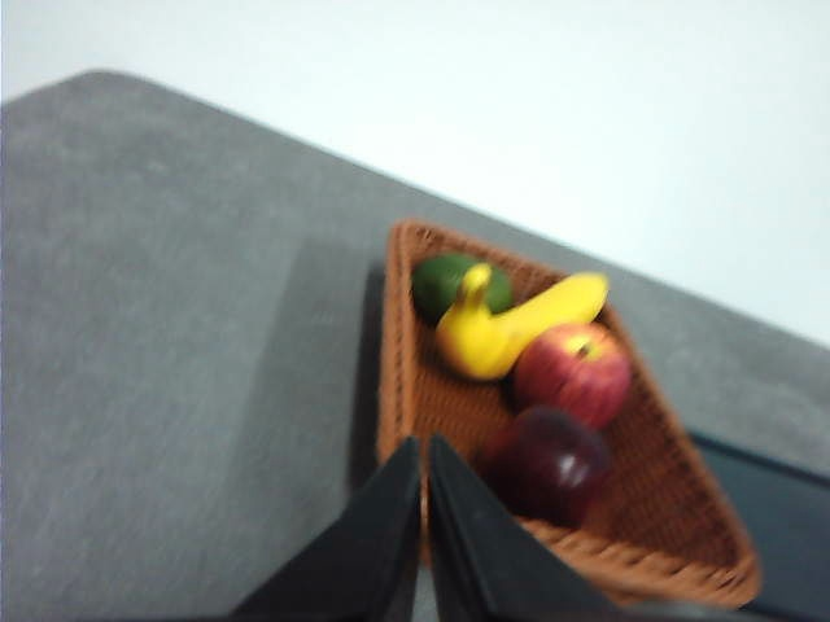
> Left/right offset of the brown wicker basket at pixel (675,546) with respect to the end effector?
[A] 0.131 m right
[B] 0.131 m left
[A]
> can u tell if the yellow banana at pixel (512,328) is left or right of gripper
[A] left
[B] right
[B]
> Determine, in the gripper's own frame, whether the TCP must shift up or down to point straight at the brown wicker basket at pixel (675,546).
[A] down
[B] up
[A]
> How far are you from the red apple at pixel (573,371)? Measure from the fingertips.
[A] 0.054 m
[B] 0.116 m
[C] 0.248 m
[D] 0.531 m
[C]
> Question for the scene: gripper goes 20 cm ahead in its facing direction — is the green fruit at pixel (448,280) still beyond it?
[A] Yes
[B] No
[A]
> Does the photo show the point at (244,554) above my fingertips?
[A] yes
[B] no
[B]
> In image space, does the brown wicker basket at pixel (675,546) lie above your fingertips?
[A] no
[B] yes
[A]
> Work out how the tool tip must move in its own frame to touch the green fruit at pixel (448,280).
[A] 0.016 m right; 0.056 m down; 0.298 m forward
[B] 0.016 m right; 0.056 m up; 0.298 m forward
[A]
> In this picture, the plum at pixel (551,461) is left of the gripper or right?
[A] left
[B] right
[B]
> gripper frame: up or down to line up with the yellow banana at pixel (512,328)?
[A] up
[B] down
[B]
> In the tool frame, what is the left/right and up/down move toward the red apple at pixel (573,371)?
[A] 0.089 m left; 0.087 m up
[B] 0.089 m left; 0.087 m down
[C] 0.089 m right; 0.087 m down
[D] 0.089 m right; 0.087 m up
[C]
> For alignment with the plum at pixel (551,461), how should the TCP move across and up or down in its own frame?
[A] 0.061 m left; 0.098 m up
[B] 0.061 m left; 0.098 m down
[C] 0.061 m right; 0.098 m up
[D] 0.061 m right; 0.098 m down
[D]
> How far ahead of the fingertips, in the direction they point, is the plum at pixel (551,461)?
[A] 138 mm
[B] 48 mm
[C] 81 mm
[A]
